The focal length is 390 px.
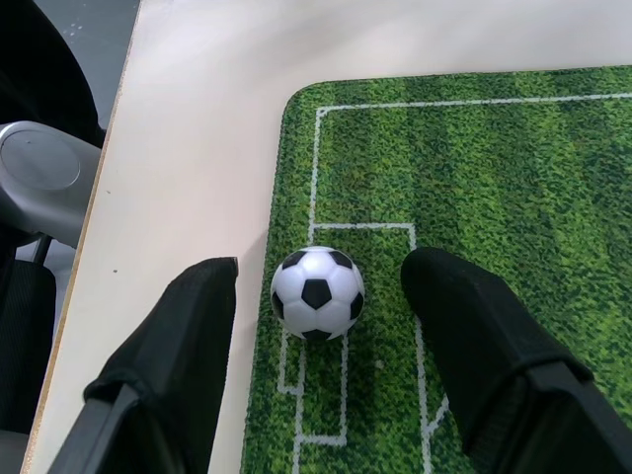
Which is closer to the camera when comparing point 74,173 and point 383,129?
point 383,129

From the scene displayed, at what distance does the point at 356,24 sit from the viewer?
0.153 meters

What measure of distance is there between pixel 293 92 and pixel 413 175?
0.055 meters

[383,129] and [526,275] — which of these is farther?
[383,129]

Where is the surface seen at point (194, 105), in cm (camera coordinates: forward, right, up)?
(14.6, -4.4, 5.0)

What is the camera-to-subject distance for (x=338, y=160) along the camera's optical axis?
0.123 meters

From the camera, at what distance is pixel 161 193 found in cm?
13.0

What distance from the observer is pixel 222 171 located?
0.130 m

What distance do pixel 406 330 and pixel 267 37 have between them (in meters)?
0.128

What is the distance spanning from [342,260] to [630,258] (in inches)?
2.90

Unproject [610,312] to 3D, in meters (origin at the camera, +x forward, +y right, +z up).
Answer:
(0.093, 0.073, -0.018)

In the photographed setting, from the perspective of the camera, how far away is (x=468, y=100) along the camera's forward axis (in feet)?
0.416

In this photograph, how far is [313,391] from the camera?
9.3 centimetres

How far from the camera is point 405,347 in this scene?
3.76 inches

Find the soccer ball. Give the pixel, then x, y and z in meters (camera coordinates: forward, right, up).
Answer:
(318,293), at (0.088, 0.002, -0.013)

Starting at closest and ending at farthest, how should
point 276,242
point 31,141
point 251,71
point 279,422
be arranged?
point 279,422 < point 276,242 < point 251,71 < point 31,141

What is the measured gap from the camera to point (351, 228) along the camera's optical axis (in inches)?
4.42

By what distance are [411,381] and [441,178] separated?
0.193 feet
